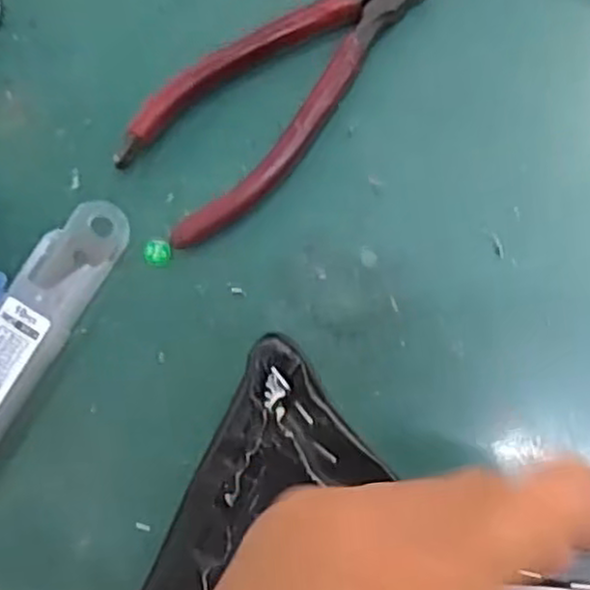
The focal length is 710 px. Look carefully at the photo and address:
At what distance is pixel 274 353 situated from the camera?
24.2 cm

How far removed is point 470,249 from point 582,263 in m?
0.045

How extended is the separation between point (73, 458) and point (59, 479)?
10 millimetres

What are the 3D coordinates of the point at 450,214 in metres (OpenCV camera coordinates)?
(0.062, -0.030, 0.284)

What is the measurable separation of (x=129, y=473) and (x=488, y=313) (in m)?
0.155

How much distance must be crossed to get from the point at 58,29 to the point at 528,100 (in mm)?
186

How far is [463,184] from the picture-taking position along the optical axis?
28.5 centimetres

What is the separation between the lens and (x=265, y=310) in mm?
290

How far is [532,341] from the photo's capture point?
270 millimetres

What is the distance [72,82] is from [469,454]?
214mm

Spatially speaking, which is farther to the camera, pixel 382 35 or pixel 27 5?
pixel 27 5

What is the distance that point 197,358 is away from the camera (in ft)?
0.956

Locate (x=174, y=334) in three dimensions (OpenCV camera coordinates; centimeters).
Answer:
(-4.5, 1.8, 29.4)

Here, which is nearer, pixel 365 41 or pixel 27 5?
pixel 365 41

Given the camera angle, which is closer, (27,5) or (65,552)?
(65,552)

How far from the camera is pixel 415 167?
0.289 m

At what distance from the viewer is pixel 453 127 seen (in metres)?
0.288

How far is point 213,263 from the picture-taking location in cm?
29.7

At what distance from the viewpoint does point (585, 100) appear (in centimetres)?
28.4

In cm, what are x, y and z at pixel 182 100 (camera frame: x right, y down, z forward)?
(-3.9, -7.0, 30.5)

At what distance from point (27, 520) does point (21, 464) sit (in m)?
0.022
